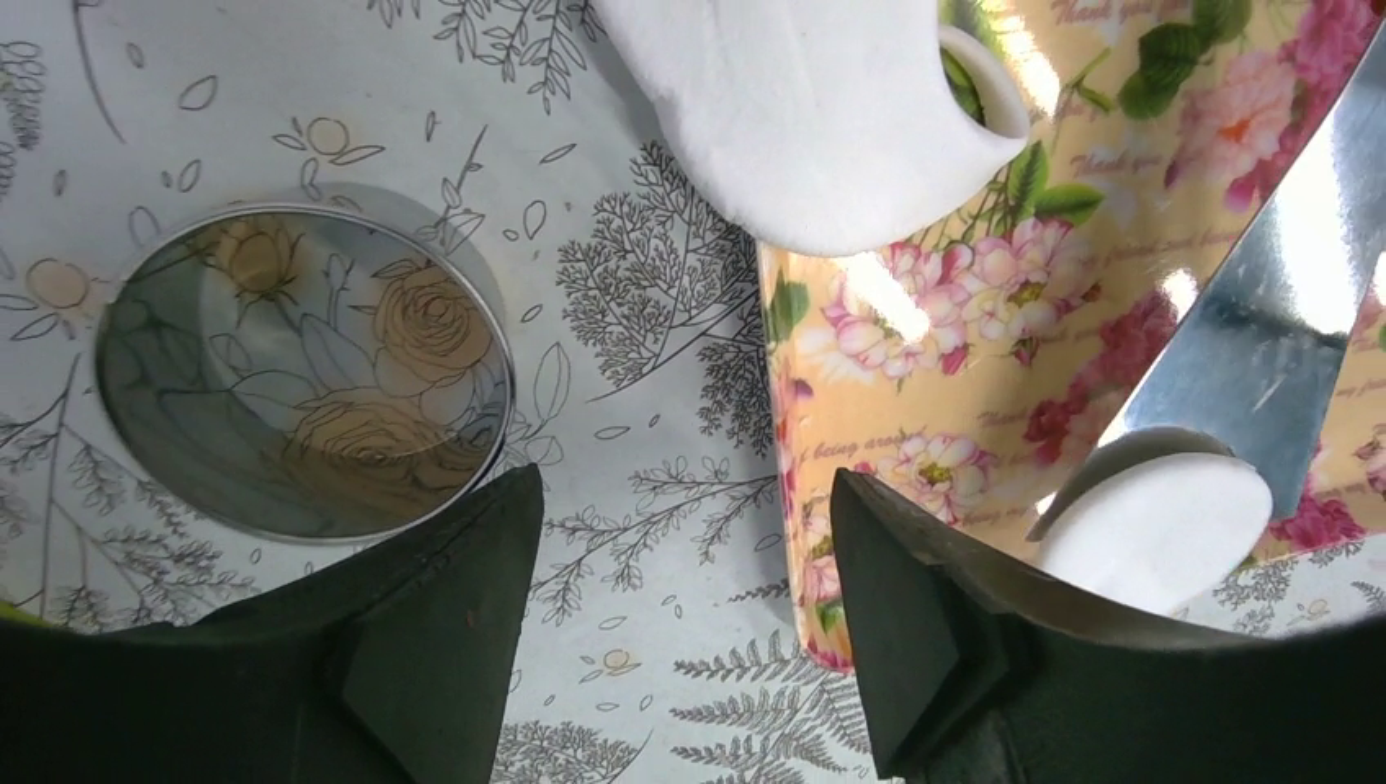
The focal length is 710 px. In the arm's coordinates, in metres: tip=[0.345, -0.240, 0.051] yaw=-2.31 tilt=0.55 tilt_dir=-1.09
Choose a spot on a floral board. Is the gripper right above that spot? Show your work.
Floral board: pixel (965, 342)
Where the gripper would land: (658, 420)
Gap right in the image ≈ 0.083 m
Gap up in the image ≈ 0.017 m
Image right, in the arm's axes = (cos(yaw), sin(yaw)) = (cos(-2.31), sin(-2.31)) = (-0.674, -0.739)
Image up, in the arm's axes = (-sin(yaw), cos(yaw)) = (0.739, -0.674)
Move = gap right * image right + gap up * image up = 0.083 * (-0.674, -0.739) + 0.017 * (0.739, -0.674) = (-0.043, -0.073) m
Target = tip + move = (0.345, -0.240) + (-0.043, -0.073) = (0.302, -0.313) m
Length of the move = sqrt((-0.043)^2 + (-0.073)^2) = 0.085 m
Lined up (within 0.02 m)? 0.085 >= 0.02, so no
